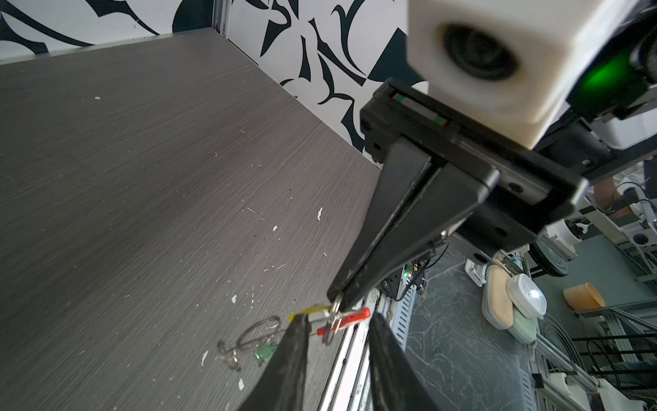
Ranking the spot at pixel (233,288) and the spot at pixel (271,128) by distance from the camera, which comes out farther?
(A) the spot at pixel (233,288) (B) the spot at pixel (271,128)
(B)
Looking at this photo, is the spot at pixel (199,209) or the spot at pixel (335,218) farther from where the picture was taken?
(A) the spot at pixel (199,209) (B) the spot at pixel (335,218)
(B)
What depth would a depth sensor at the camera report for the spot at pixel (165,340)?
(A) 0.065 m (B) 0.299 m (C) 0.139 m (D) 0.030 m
(B)
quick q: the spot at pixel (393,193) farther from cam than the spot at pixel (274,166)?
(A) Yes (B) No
(B)
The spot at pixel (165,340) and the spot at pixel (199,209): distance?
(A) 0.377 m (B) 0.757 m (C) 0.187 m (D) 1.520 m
(C)
